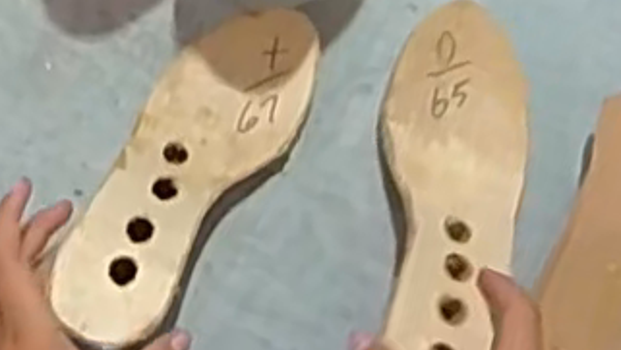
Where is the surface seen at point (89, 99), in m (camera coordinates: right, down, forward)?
(-0.131, -0.044, 0.659)

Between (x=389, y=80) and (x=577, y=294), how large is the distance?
6.29 inches

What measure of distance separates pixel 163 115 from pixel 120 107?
0.126ft

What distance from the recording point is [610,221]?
66.0 centimetres

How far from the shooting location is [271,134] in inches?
25.49

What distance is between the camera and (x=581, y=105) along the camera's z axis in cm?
68.7

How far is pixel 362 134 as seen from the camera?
0.67m

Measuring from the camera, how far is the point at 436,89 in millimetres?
664

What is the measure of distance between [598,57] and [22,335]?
382 mm

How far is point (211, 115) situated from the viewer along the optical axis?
64.6 cm

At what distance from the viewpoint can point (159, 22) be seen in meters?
0.68

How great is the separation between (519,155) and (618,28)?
112 millimetres

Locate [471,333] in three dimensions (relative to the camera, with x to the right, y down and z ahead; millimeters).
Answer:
(78, 77, 575)

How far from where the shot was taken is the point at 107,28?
672mm

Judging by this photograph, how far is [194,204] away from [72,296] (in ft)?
0.28

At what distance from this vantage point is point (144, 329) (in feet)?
1.78

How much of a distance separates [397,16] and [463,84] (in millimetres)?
64

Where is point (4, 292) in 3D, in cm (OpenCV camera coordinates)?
(-14.2, 5.5, 51.7)
